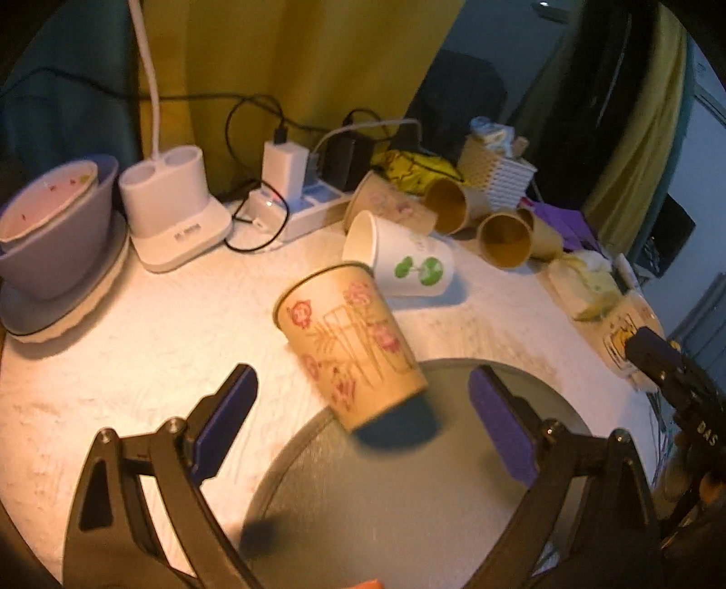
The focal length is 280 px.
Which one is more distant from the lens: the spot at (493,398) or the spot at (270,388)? the spot at (270,388)
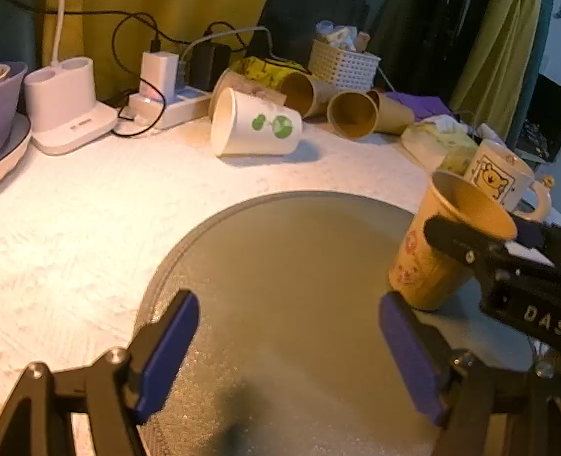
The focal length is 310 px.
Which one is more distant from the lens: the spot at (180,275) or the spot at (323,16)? the spot at (323,16)
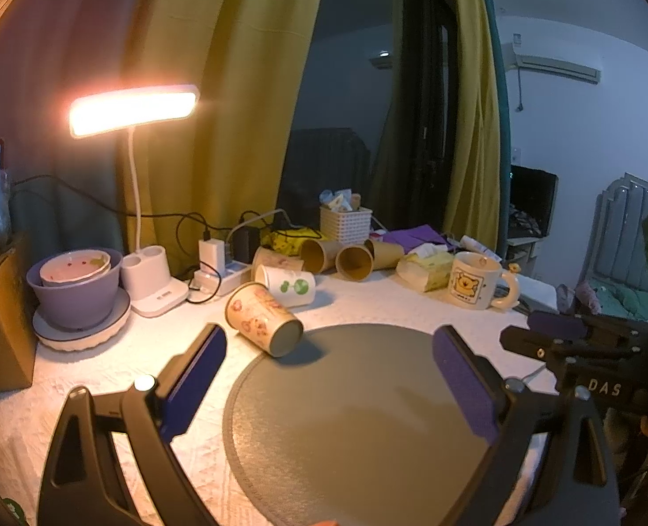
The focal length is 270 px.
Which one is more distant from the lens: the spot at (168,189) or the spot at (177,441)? the spot at (168,189)
